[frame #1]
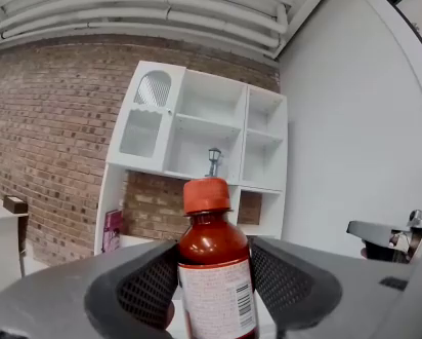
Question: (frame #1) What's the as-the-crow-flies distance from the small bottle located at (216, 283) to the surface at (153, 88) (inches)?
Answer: The 3D distance between the small bottle located at (216, 283) and the surface at (153, 88) comes to 37.2 inches.

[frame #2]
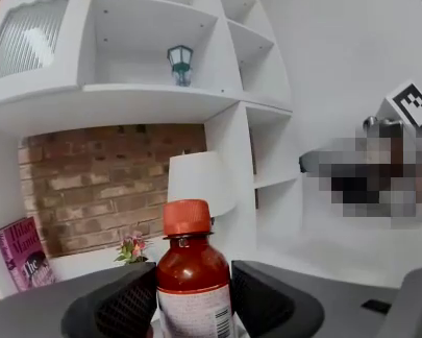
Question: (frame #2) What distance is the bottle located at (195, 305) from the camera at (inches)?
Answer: Looking through the camera, the bottle located at (195, 305) is about 2.5 inches away.

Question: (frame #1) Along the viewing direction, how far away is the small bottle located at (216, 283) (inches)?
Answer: The depth at the small bottle located at (216, 283) is 3.4 inches.

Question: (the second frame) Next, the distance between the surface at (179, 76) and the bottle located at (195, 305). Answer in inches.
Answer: Straight-line distance, the surface at (179, 76) to the bottle located at (195, 305): 20.0 inches.

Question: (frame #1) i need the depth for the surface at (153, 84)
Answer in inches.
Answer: Measured from the camera, the surface at (153, 84) is 31.3 inches away.

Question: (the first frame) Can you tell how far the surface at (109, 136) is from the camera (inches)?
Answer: In camera coordinates, the surface at (109, 136) has a depth of 40.0 inches.

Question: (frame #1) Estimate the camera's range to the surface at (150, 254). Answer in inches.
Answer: In camera coordinates, the surface at (150, 254) has a depth of 3.4 inches.

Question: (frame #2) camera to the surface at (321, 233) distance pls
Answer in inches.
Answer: In camera coordinates, the surface at (321, 233) has a depth of 22.0 inches.

